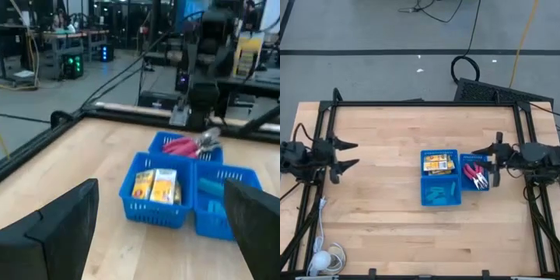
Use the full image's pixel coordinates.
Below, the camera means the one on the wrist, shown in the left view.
distance from fingertips to the tray at <152, 210>: 28.7 centimetres
